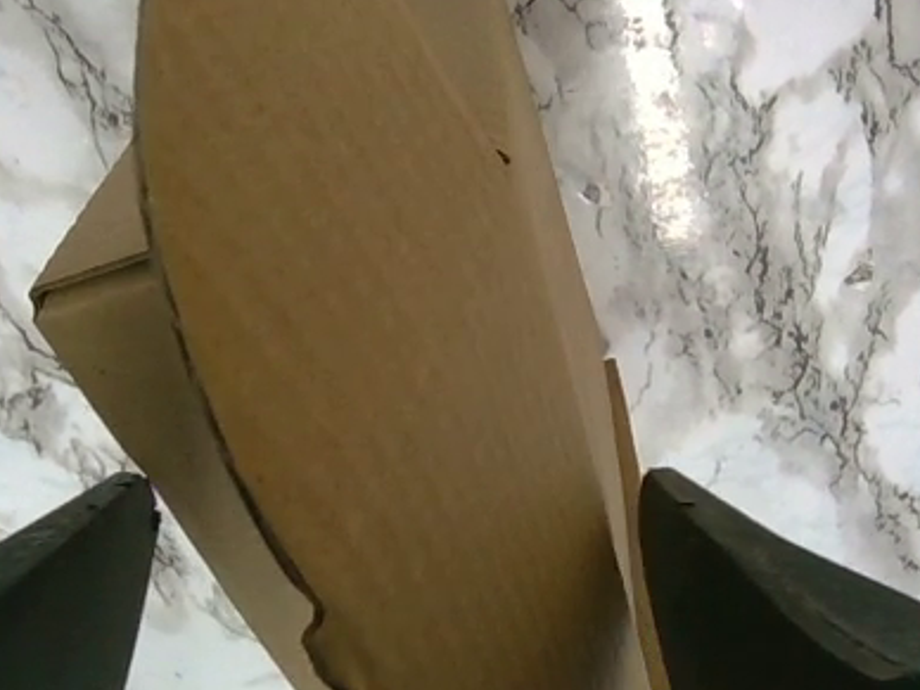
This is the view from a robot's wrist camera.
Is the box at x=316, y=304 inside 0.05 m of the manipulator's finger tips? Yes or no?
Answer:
no
